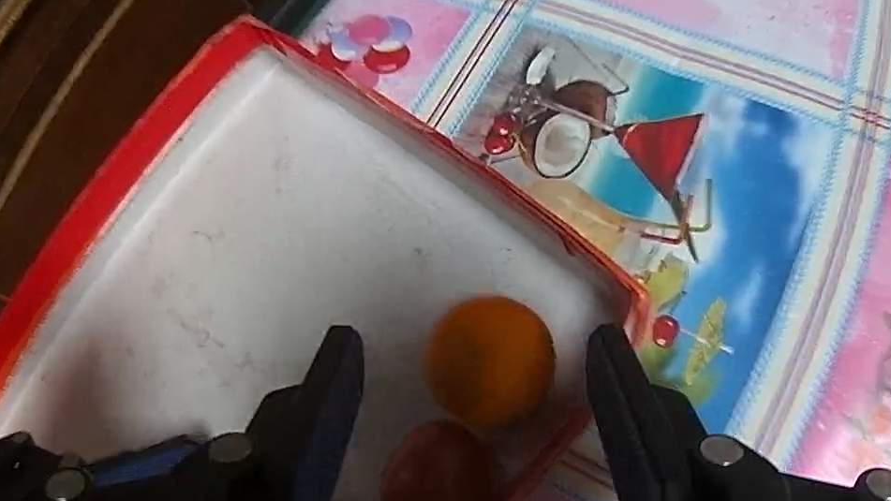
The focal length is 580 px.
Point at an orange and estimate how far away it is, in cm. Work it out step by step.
Position in the image: (490, 355)
Opposite edges: (461, 421), (520, 303)
Size in the image = √((520 − 461)² + (421 − 303)²) = 132 px
Actual size ≈ 3.5 cm
Depth = focal length × actual size ÷ size in the image = 580 × 3.5 ÷ 132 = 15.4 cm
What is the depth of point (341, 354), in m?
0.103
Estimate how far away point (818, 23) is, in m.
0.186
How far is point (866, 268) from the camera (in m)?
0.145
